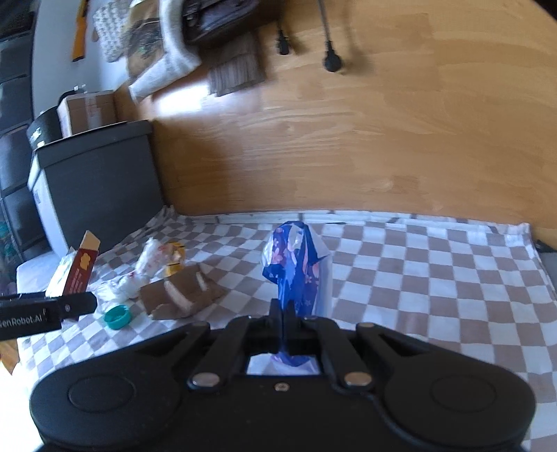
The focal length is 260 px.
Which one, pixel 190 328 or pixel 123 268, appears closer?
pixel 190 328

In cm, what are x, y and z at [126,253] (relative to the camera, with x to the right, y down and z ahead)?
(-41.7, 3.2, 59.4)

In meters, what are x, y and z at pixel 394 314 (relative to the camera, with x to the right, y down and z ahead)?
(0.131, 0.088, 0.282)

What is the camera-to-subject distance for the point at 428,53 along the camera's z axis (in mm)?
294

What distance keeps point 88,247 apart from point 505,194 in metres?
0.598

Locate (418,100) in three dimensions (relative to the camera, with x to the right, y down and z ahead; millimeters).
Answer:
(223, -235, 344)

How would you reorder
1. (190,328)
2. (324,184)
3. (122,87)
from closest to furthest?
(190,328), (324,184), (122,87)

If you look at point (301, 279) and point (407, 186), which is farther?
point (407, 186)

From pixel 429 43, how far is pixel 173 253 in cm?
58.8

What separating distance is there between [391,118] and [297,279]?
1.229 feet

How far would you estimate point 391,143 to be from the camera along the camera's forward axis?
40.3 cm

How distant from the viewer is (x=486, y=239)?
1.170ft

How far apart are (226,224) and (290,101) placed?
0.336 m

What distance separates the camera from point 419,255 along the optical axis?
37.9 cm

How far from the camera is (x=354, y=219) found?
1.614ft

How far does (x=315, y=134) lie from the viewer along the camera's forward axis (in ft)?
1.521

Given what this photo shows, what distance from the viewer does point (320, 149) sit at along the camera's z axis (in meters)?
0.474

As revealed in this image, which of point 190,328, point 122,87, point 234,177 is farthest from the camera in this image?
point 122,87

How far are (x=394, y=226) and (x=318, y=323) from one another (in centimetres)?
40.7

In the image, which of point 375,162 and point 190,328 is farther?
point 375,162

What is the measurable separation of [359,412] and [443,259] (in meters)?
0.387

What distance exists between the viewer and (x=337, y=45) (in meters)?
0.358

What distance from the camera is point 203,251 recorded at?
0.536 metres
